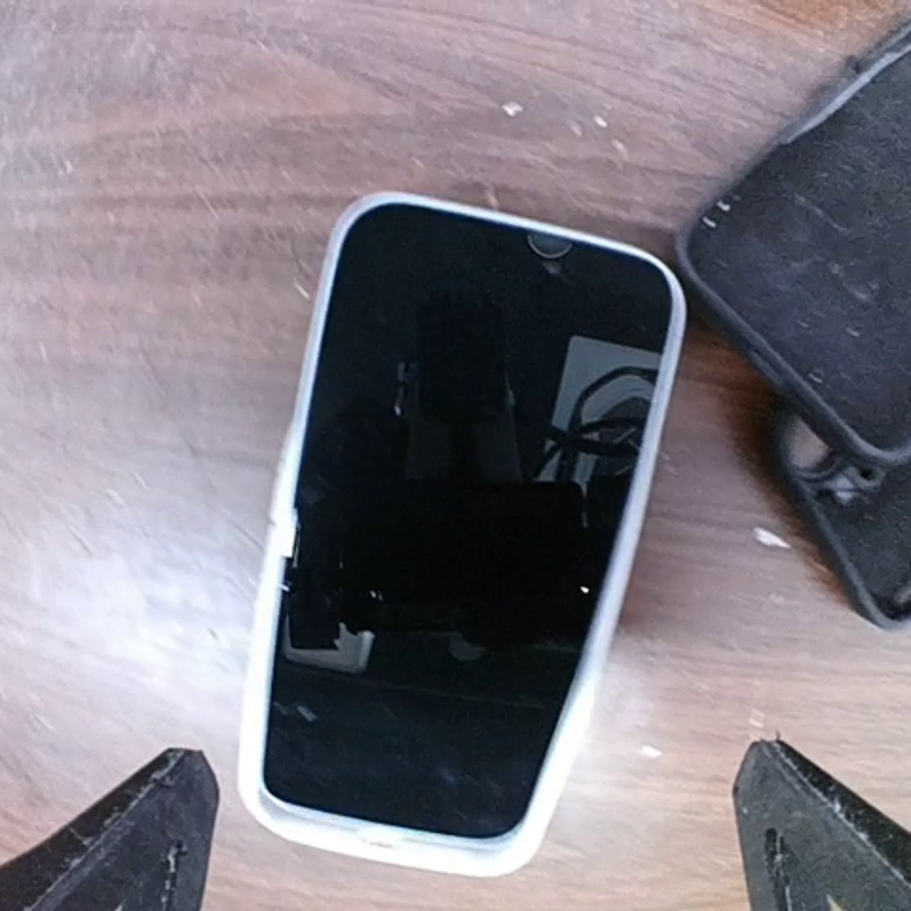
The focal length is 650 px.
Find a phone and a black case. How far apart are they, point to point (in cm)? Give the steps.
Phone: at (467, 464), depth ≈ 12.9 cm
Black case: at (877, 266), depth ≈ 13.2 cm
Offset in the image plane ≈ 11.3 cm
Depth offset = 13.2 - 12.9 = 0.3 cm
Distance = sqrt(offset in the image plane^2 + depth offset^2) = sqrt(11.3^2 + 0.3^2) = 11.3 cm
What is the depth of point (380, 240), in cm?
12.1
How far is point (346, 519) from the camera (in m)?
0.130
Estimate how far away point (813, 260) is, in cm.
13.5
